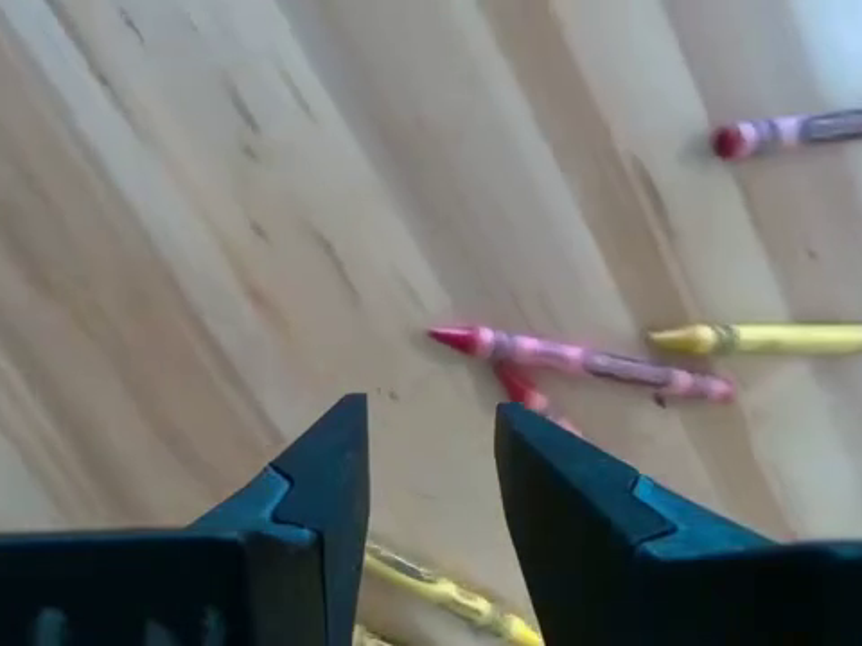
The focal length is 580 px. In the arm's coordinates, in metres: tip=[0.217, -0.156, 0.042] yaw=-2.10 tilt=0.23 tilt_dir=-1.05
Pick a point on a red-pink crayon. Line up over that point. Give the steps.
Red-pink crayon: at (482, 341)
Spot straight below the gripper: (407, 360)
Gap right in the image: about 0.020 m
Gap up in the image: about 0.005 m
Image right, in the arm's axes = (cos(yaw), sin(yaw)) = (cos(-2.10), sin(-2.10)) = (-0.505, -0.863)
Image up, in the arm's axes = (-sin(yaw), cos(yaw)) = (0.863, -0.505)
Move = gap right * image right + gap up * image up = 0.020 * (-0.505, -0.863) + 0.005 * (0.863, -0.505) = (-0.006, -0.020) m
New position = tip + move = (0.217, -0.156) + (-0.006, -0.020) = (0.211, -0.176) m
Length of the move = sqrt((-0.006)^2 + (-0.020)^2) = 0.021 m
Lined up to begin with (within 0.02 m)? 0.021 >= 0.02, so no
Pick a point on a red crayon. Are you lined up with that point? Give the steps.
Red crayon: at (514, 379)
Spot straight below the gripper: (407, 360)
Gap right in the image: about 0.030 m
Gap up in the image: about -0.007 m
Image right, in the arm's axes = (cos(yaw), sin(yaw)) = (cos(-2.10), sin(-2.10)) = (-0.505, -0.863)
Image up, in the arm's axes = (-sin(yaw), cos(yaw)) = (0.863, -0.505)
Move = gap right * image right + gap up * image up = 0.030 * (-0.505, -0.863) + (-0.007) * (0.863, -0.505) = (-0.021, -0.022) m
New position = tip + move = (0.217, -0.156) + (-0.021, -0.022) = (0.196, -0.178) m
Length of the move = sqrt((-0.021)^2 + (-0.022)^2) = 0.030 m
Lined up (within 0.02 m)? 0.030 >= 0.02, so no
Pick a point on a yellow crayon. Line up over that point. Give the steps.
Yellow crayon: at (769, 338)
Spot straight below the gripper: (407, 360)
Gap right in the image: about 0.109 m
Gap up in the image: about 0.004 m
Image right, in the arm's axes = (cos(yaw), sin(yaw)) = (cos(-2.10), sin(-2.10)) = (-0.505, -0.863)
Image up, in the arm's axes = (-sin(yaw), cos(yaw)) = (0.863, -0.505)
Move = gap right * image right + gap up * image up = 0.109 * (-0.505, -0.863) + 0.004 * (0.863, -0.505) = (-0.052, -0.096) m
New position = tip + move = (0.217, -0.156) + (-0.052, -0.096) = (0.165, -0.252) m
Length of the move = sqrt((-0.052)^2 + (-0.096)^2) = 0.109 m
Lined up to begin with (within 0.02 m)? 0.109 >= 0.02, so no
